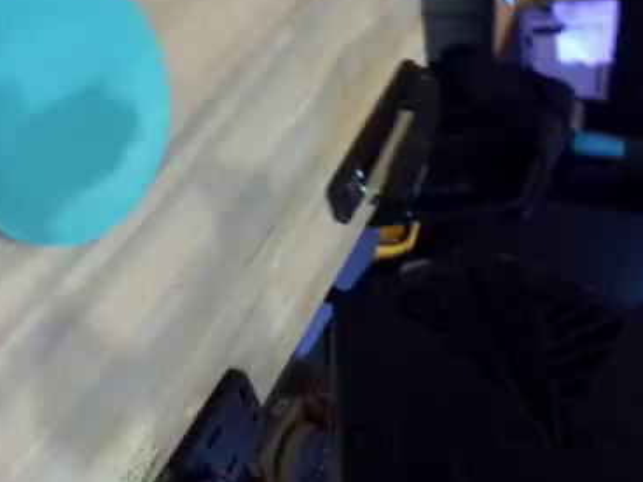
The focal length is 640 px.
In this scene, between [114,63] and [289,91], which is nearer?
[114,63]

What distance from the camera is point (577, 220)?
1.851 metres

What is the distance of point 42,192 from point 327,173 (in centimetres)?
27.4

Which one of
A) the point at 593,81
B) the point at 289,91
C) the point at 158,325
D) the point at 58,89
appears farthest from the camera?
the point at 593,81

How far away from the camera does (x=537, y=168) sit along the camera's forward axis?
42.47 inches

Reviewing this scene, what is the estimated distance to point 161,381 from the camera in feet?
1.182

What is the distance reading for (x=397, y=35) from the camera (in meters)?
0.580

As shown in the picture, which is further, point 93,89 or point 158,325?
point 158,325

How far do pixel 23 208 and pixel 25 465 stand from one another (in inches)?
4.65

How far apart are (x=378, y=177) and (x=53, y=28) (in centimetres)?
33.8

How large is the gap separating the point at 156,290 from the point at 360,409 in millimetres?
235

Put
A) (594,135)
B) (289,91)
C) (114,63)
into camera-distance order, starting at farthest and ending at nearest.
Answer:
(594,135) → (289,91) → (114,63)

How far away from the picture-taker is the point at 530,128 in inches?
43.43

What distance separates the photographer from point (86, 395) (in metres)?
0.308

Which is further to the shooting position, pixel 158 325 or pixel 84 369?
pixel 158 325

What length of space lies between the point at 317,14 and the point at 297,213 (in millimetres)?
141

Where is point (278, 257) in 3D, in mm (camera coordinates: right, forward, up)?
(-31, 455, -12)

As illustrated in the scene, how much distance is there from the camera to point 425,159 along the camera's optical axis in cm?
56.6

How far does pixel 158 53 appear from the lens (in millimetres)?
296

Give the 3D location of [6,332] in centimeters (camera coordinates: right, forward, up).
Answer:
(-12.8, 25.9, -3.7)

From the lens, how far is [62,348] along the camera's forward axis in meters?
0.288

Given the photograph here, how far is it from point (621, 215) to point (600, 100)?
39.2cm

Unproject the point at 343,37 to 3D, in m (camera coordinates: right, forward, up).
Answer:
(0.017, 0.482, 0.156)
